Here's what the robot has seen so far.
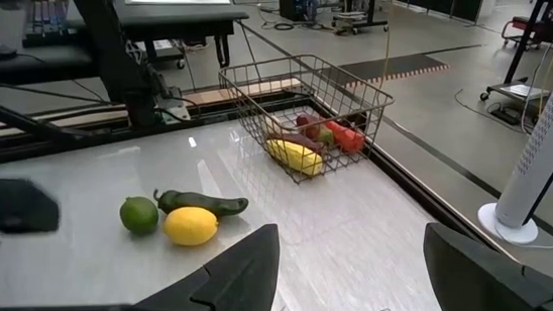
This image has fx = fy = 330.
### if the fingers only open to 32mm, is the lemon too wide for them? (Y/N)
Y

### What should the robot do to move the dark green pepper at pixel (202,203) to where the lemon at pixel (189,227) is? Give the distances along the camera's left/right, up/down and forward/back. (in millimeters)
left 1mm, down 29mm and back 44mm

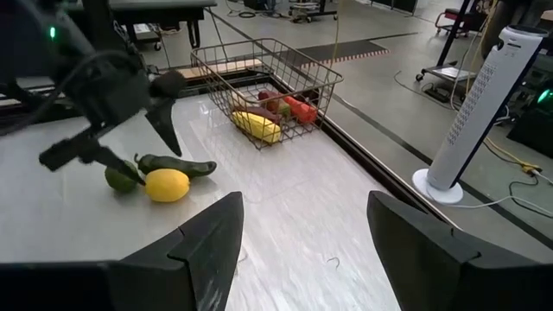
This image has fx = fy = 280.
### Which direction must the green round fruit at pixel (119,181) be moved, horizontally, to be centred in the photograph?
right

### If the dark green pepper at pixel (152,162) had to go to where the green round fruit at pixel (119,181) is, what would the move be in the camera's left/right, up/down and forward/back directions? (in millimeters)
left 41mm, down 29mm and back 24mm

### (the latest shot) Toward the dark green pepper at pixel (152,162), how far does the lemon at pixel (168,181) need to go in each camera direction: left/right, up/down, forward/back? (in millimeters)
left 41mm, up 28mm and forward 38mm

